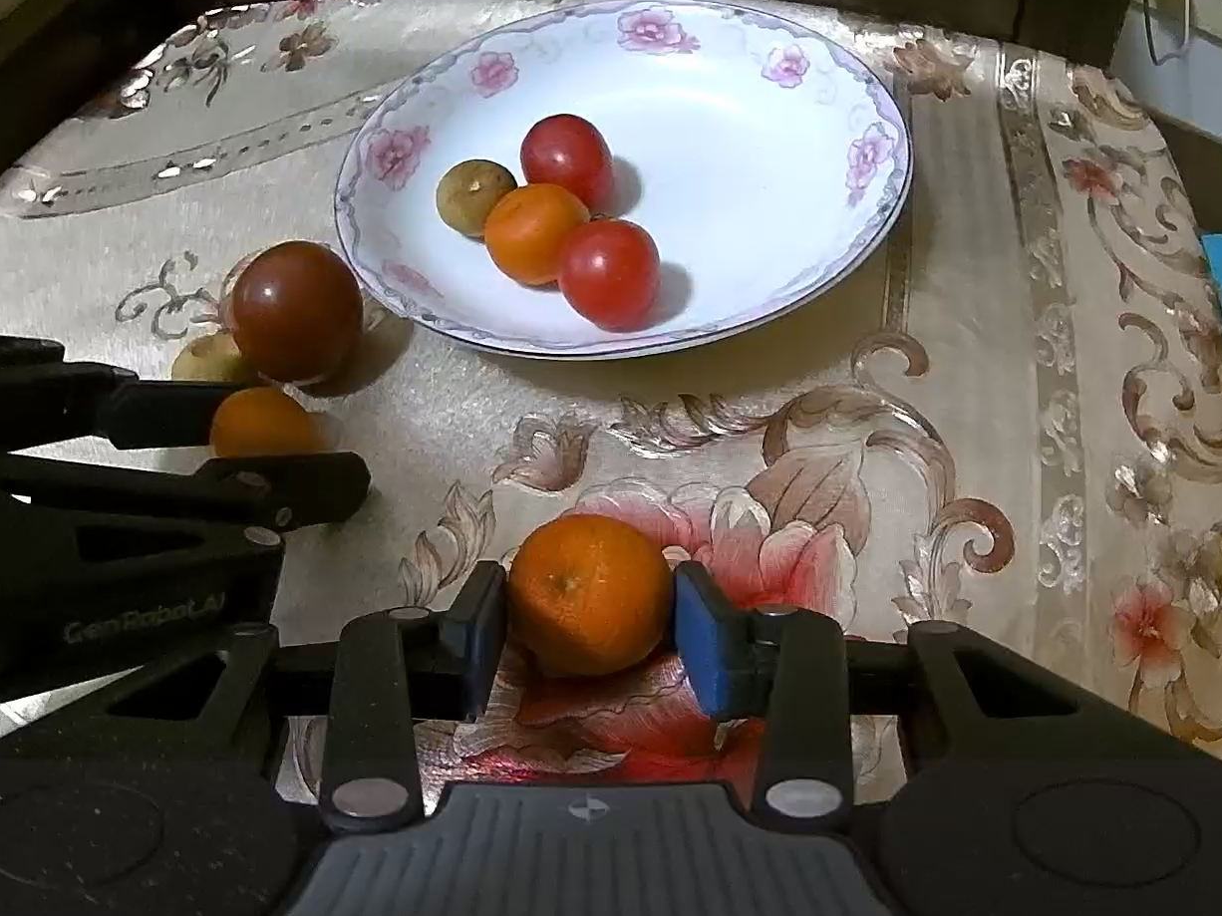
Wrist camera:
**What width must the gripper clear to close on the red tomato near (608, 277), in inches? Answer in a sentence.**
To grasp the red tomato near (608, 277), the gripper must open about 1.0 inches.

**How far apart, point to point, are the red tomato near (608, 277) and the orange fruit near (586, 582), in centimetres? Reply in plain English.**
Straight-line distance, the red tomato near (608, 277) to the orange fruit near (586, 582): 8.7 centimetres.

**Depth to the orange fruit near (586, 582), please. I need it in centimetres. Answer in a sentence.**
The range from the camera to the orange fruit near (586, 582) is 12.8 centimetres.

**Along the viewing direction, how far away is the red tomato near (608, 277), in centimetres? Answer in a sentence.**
The range from the camera to the red tomato near (608, 277) is 18.7 centimetres.

